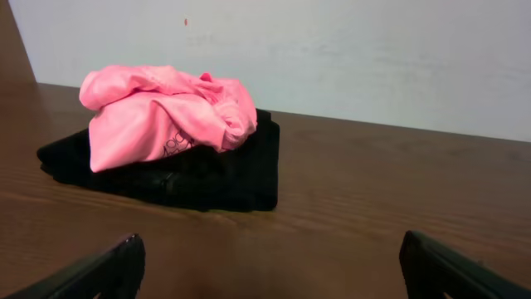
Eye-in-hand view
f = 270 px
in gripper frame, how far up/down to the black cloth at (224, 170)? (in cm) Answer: down 9.8cm
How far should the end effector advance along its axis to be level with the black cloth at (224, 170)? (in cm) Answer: 21.8cm
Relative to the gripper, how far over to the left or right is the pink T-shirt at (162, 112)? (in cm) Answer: left 11.0cm
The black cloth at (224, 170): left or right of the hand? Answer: left
